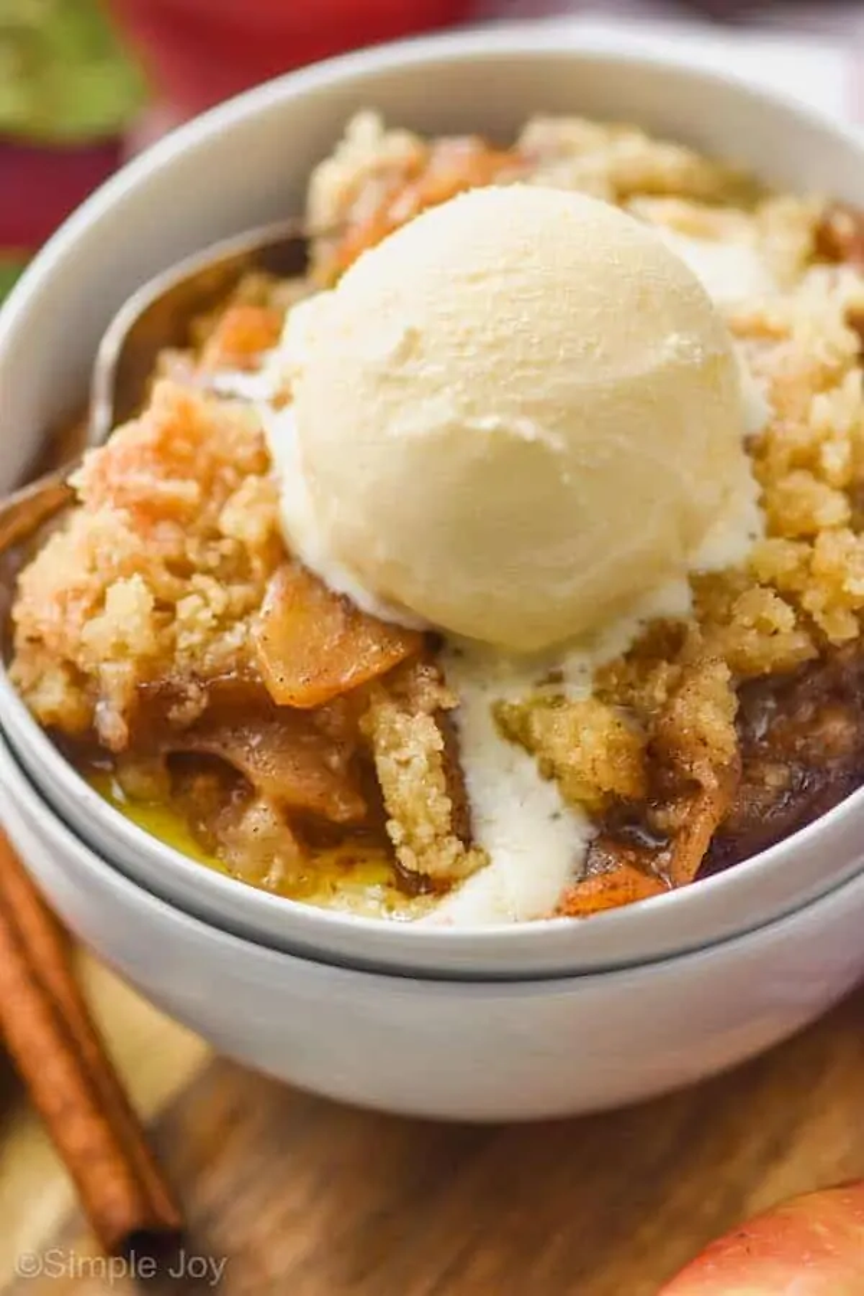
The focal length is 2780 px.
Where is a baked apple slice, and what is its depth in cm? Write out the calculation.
Pixel: (321, 641)
Edge pixels: (257, 625), (415, 655)
Apparent size = sqrt((415 - 257)^2 + (655 - 625)^2) = 161 px
Actual size: about 1.9 cm
Distance from the camera = focal length * actual size / apparent size = 2780 * 1.9 / 161 = 32.8 cm
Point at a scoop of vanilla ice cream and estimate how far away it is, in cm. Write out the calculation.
Pixel: (511, 415)
Edge pixels: (304, 553), (702, 290)
Apparent size = sqrt((702 - 304)^2 + (553 - 290)^2) = 477 px
Actual size: about 5.5 cm
Distance from the camera = focal length * actual size / apparent size = 2780 * 5.5 / 477 = 32.1 cm
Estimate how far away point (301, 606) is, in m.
0.33
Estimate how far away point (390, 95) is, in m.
0.39
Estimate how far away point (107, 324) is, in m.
0.38
